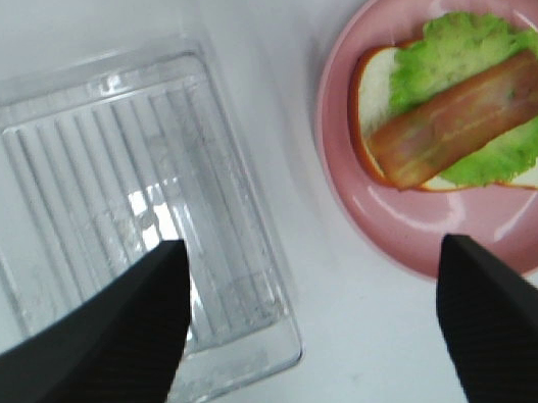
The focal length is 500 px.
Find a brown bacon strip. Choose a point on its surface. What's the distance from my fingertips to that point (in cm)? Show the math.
Where the fingertips would meet: at (312, 272), depth ~ 12.1 cm
Brown bacon strip: at (424, 141), depth ~ 31.1 cm
Forward = object depth - fingertip depth = 31.1 - 12.1 = 19.0 cm
Right of the fingertips ~ 6.9 cm
Down from the fingertips ~ -3.1 cm
Straight-line distance = sqrt(forward**2 + right**2 + down**2) = sqrt(19.0**2 + 6.9**2 + (-3.1)**2) = 20.5 cm
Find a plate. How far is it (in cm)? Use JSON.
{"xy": [526, 225], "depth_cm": 35.4}
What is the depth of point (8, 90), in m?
0.300
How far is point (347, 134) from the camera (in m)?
0.330
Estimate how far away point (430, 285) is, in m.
0.351
